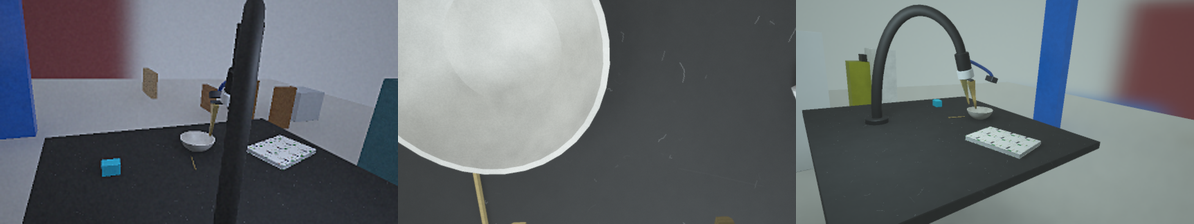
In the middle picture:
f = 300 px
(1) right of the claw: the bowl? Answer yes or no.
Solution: no
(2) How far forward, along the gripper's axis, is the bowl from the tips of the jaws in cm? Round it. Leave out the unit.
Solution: 8
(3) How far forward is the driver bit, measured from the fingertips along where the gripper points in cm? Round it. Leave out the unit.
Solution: 6
